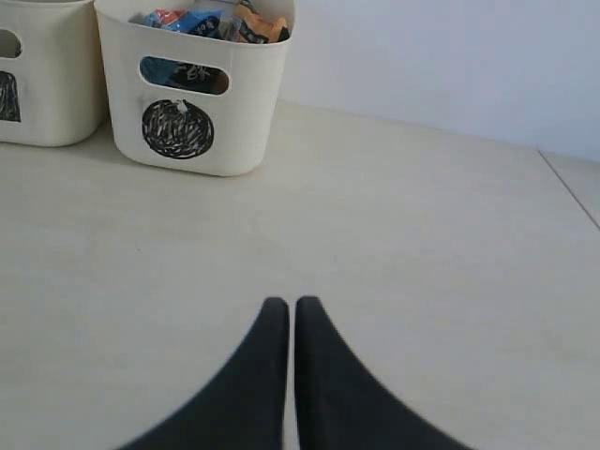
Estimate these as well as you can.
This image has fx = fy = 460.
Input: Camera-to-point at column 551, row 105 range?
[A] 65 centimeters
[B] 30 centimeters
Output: [A]
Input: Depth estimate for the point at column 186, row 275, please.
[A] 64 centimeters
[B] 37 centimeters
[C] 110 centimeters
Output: [B]
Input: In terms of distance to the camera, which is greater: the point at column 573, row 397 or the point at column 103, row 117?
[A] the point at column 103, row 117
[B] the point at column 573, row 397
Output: [A]
